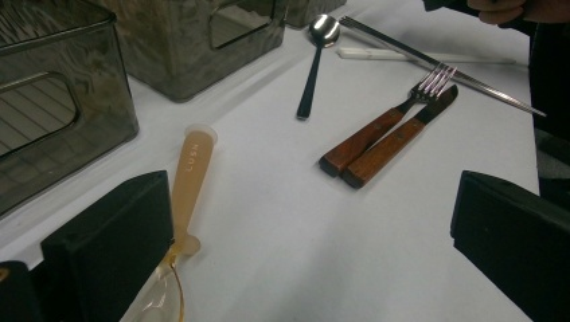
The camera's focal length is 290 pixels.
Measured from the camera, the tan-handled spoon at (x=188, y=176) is 16.3 cm away.
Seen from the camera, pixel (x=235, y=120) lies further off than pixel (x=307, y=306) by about 8.1 cm.
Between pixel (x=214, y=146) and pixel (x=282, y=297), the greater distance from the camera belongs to pixel (x=214, y=146).
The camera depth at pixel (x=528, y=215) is 6.3 cm.
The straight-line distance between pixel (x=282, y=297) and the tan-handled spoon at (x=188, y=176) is 8.1 cm.
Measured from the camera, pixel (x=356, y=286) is 15.0 cm away.
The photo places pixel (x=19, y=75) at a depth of 12.0 cm.
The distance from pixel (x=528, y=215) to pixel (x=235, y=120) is 18.7 cm.
